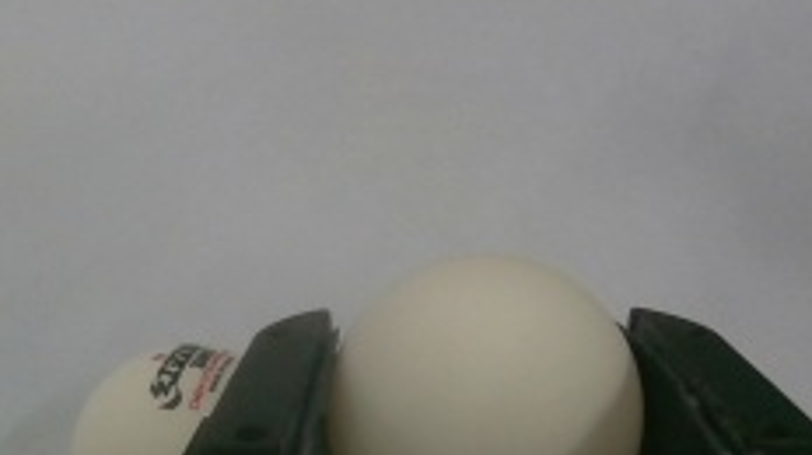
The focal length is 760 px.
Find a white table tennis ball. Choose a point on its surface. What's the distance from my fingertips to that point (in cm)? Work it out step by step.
Where the fingertips would meet: pixel (475, 369), depth ≈ 11.2 cm
White table tennis ball: pixel (488, 414), depth ≈ 6.9 cm
Ahead = object depth − fingertip depth = 6.9 − 11.2 = -4.3 cm
Right of the fingertips ≈ -0.3 cm
Down from the fingertips ≈ 0.2 cm
Distance = √(ahead² + right² + down²) = √((-4.3)² + (-0.3)² + 0.2²) = 4.3 cm
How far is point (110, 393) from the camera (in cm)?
12.5
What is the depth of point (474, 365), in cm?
7.0
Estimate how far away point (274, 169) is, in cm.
20.8
